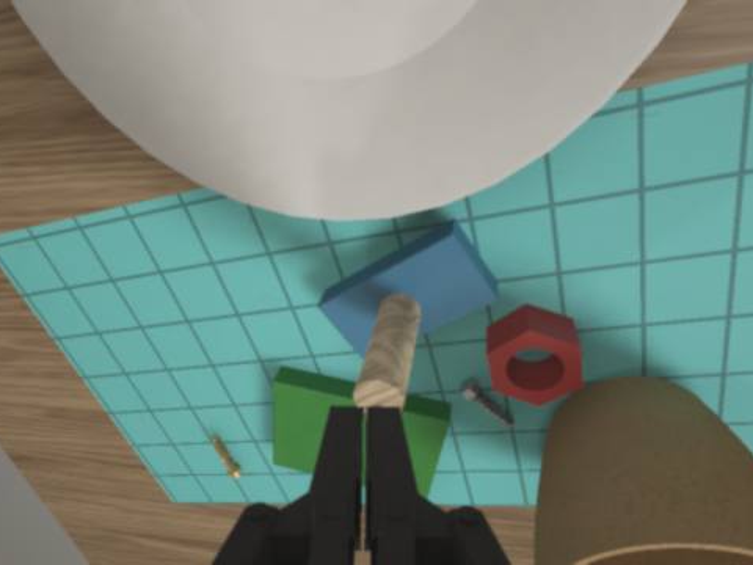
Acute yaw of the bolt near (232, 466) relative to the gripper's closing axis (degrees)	72
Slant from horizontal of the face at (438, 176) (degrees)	20
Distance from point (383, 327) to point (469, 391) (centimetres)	8
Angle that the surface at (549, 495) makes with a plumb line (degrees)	7
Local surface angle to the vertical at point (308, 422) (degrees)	90
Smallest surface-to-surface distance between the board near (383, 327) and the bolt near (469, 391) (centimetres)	4
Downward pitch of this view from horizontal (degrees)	56
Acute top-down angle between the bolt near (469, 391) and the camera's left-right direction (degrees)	42
